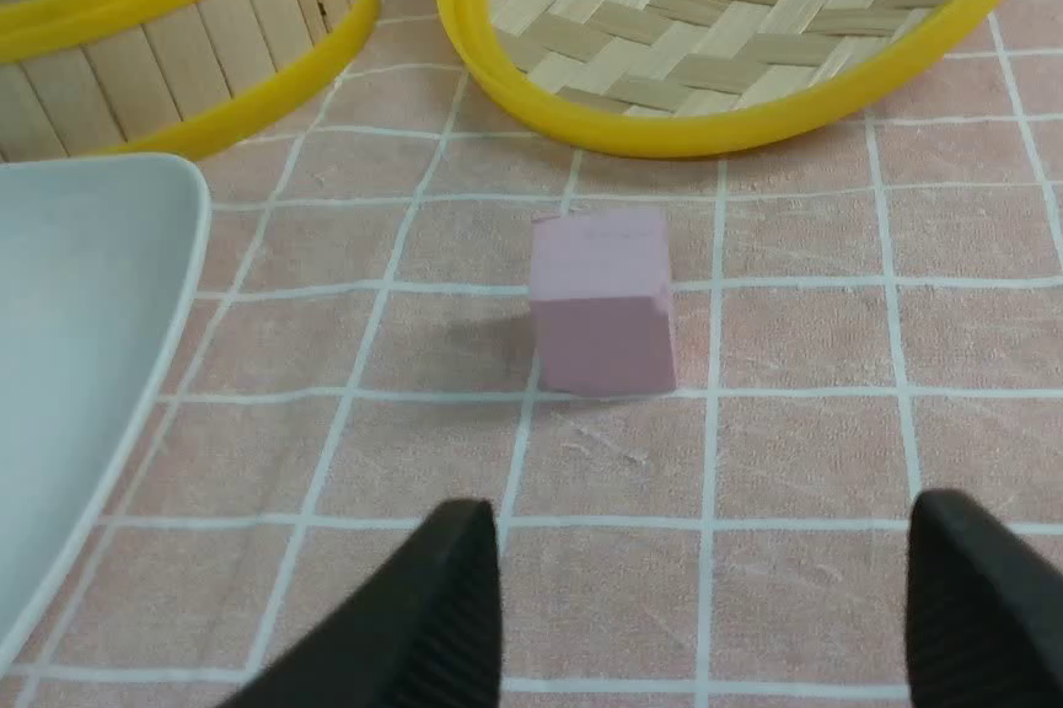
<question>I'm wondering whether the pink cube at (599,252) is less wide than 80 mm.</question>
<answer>yes</answer>
